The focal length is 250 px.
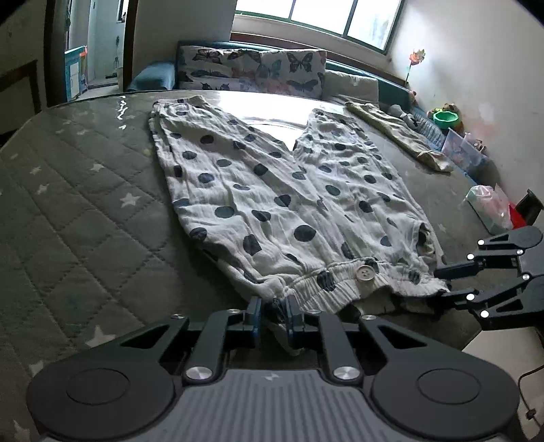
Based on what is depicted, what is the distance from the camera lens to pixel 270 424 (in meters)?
0.04

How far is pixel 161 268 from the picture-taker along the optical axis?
0.650 feet

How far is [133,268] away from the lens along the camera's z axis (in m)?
0.19

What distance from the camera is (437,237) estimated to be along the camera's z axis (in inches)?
12.77

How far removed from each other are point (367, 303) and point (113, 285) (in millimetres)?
218

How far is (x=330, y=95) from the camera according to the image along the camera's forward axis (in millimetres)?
1818

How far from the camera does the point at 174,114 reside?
1.280 ft

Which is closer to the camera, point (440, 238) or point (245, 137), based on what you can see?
point (440, 238)

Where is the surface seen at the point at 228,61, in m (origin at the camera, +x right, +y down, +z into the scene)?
(-0.316, -1.260, 1.450)

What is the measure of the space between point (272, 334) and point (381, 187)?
0.984 ft

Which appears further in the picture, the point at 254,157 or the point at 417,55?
the point at 417,55

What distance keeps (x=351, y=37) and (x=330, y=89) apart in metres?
1.31

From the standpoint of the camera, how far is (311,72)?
1.67 meters

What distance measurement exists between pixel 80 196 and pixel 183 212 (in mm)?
143

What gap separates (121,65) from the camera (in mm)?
2564

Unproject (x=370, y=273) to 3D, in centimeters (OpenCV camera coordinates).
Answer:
(8.8, 3.1, 21.9)

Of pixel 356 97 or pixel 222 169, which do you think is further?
pixel 356 97

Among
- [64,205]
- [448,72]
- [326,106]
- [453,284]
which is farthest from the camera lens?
[448,72]

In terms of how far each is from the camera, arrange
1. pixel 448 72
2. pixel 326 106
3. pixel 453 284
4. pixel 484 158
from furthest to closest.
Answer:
pixel 448 72
pixel 484 158
pixel 326 106
pixel 453 284

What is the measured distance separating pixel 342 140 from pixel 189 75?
1485 mm

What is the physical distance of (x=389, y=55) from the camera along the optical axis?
2.32 metres

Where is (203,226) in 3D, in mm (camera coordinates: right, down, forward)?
(-61, -12, 215)

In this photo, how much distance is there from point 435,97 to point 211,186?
2.77 meters
